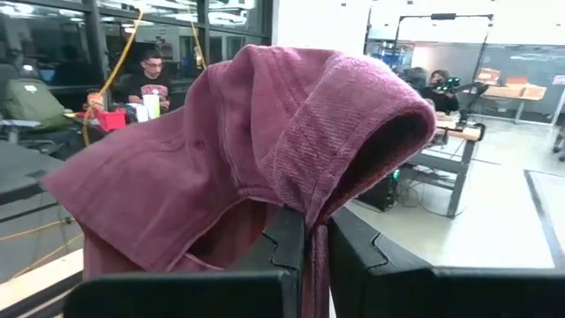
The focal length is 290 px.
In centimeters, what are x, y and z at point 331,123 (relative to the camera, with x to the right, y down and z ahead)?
(1.3, -1.1, 8.9)

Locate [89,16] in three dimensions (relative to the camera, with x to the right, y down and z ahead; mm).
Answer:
(-2153, -1557, 3074)

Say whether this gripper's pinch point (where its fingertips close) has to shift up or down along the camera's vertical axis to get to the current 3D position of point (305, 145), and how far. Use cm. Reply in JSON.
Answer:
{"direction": "up", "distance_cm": 2.3}

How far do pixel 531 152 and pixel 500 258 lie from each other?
128.39 inches

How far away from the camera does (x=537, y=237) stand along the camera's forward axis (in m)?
2.484

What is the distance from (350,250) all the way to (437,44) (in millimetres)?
4216

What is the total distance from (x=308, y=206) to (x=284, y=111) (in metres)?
0.035

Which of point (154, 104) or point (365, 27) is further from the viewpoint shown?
point (365, 27)

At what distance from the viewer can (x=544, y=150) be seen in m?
4.414

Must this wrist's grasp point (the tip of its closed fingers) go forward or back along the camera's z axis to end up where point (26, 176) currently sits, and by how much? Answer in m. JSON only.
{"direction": "forward", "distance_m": 0.737}

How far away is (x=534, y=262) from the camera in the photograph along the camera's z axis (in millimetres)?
2169

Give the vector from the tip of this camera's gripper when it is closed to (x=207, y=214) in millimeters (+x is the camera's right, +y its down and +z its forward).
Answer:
(-48, 7, 24)

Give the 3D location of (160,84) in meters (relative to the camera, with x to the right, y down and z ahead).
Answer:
(-1.445, -0.854, 3.225)

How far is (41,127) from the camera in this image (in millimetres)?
2573

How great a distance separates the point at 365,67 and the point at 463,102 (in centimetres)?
357.3

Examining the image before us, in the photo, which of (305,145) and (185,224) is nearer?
(305,145)

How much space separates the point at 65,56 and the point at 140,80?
32.23 inches

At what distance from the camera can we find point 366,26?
12.822 ft

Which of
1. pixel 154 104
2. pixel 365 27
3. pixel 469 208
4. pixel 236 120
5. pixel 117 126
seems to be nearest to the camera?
pixel 236 120

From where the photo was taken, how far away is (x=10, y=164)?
2.983 feet

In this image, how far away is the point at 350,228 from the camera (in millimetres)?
77

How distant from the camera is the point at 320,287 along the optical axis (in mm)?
90

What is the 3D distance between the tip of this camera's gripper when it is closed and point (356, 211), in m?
2.757

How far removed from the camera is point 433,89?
3.054m

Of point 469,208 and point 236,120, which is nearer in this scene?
point 236,120

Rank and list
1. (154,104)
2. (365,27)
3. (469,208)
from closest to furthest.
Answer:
(154,104)
(469,208)
(365,27)
